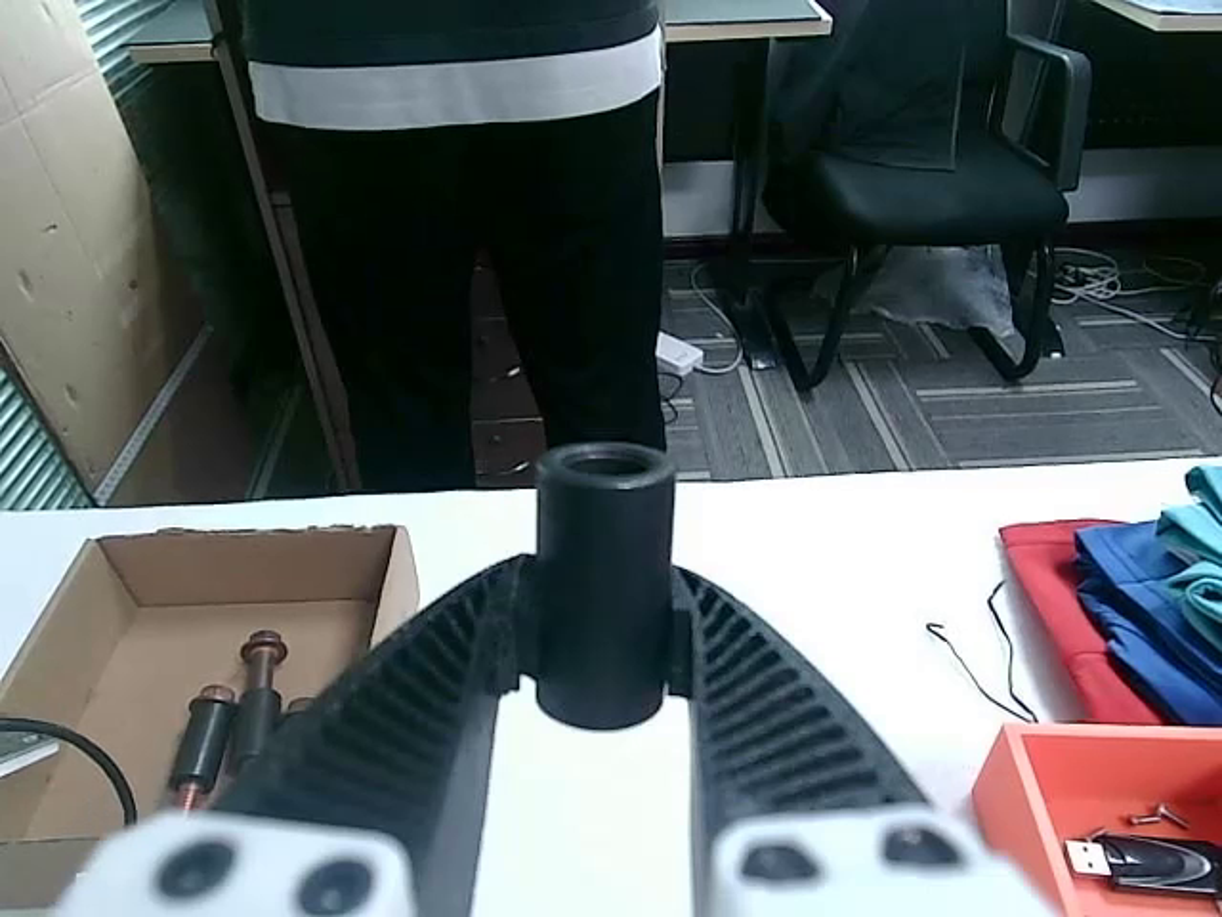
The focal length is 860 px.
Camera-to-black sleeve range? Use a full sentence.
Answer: From where the picture was taken, the black sleeve is about 131 mm away.
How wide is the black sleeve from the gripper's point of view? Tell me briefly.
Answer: The black sleeve measures 21 mm across.
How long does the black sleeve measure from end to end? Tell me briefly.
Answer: At its longest, the black sleeve measures roughly 47 mm.
